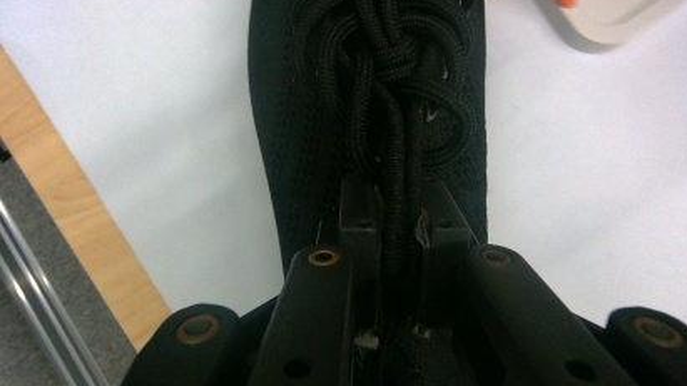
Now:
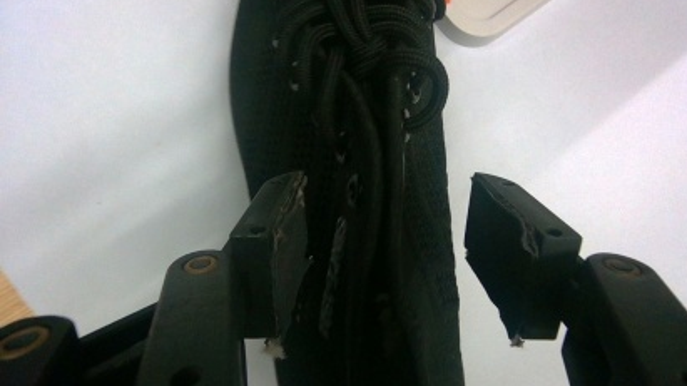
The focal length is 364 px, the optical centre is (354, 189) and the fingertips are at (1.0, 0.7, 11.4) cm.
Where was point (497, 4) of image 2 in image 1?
[625, 7]
